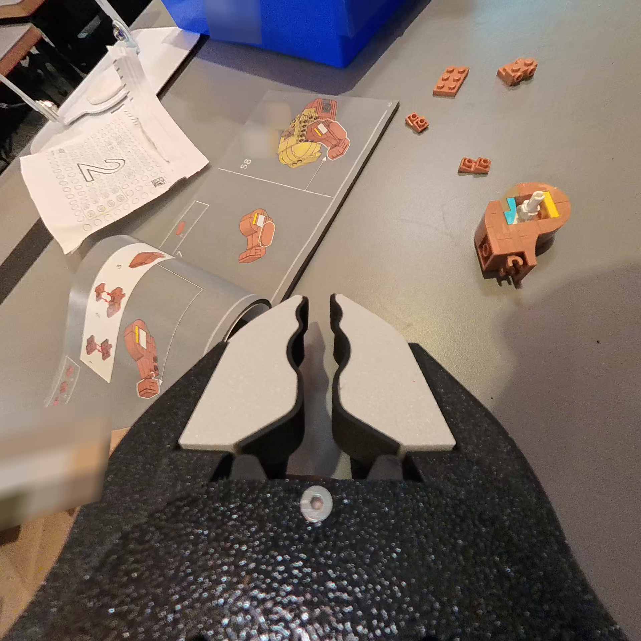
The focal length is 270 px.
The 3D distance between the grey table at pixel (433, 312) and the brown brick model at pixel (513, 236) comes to 5.1 cm.
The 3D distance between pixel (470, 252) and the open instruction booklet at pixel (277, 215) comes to 13.0 cm.
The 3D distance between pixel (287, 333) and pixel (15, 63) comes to 165.3 cm.
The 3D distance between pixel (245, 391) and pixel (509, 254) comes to 13.5 cm.
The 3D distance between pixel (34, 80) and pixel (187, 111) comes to 145.7 cm.
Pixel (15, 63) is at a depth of 95.7 cm.
